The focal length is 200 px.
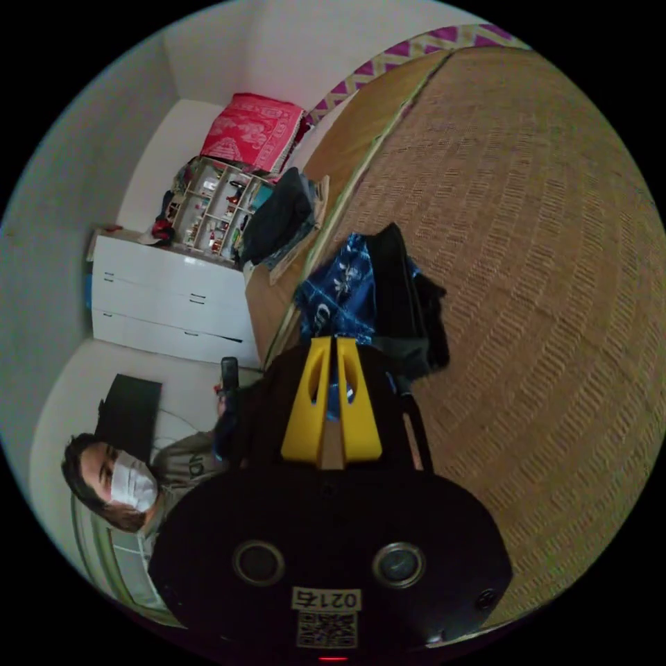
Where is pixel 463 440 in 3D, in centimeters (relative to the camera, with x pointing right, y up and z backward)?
(16.5, -12.9, -20.0)

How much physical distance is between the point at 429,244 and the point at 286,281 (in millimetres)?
611

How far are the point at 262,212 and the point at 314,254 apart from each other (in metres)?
0.291

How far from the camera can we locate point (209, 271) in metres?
2.107

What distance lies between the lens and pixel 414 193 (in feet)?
1.056

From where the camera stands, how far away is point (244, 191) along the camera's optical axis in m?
2.136

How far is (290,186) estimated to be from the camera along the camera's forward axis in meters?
0.516

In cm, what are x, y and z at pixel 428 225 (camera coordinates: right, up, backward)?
(16.5, 19.9, -29.1)

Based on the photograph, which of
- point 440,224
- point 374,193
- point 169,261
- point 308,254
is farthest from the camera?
point 169,261

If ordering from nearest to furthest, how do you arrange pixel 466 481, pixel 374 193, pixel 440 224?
pixel 466 481 < pixel 440 224 < pixel 374 193

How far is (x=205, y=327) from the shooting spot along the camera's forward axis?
247.0 cm

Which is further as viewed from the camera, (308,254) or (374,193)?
(308,254)

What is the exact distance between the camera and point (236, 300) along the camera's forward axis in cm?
246.8

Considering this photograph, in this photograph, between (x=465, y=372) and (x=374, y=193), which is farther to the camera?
(x=374, y=193)

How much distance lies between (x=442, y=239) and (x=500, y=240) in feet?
0.313

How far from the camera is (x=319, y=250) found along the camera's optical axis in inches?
23.85

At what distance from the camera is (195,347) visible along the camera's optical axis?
2547 mm

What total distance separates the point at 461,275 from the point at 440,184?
0.204 meters

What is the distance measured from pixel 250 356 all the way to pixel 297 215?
2818mm

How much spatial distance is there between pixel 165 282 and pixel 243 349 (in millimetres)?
1521

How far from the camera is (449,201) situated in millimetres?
258

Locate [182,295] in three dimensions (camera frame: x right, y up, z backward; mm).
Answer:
(-2008, 571, -2092)

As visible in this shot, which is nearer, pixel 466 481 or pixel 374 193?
pixel 466 481
